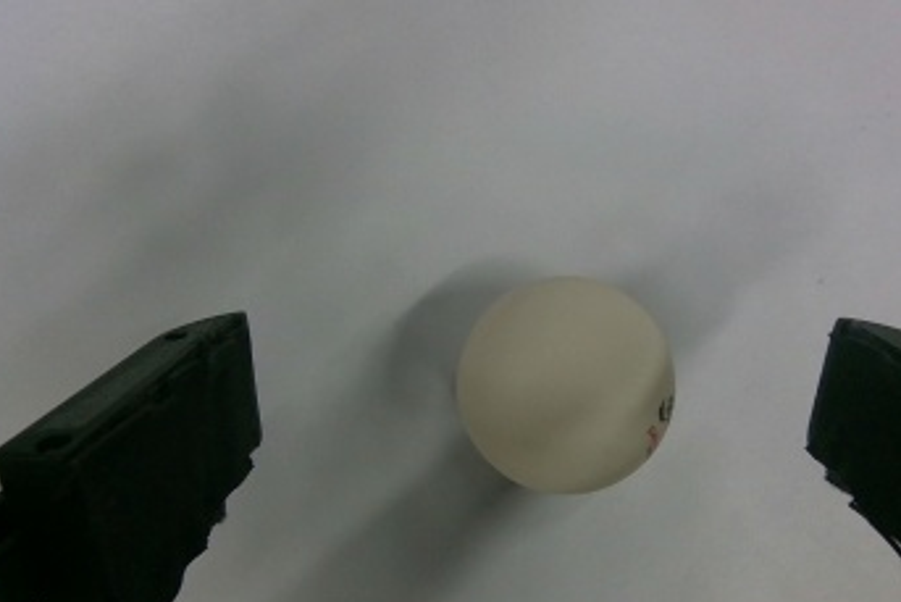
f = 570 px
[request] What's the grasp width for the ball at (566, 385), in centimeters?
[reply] 3.6
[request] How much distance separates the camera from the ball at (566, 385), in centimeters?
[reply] 8.9
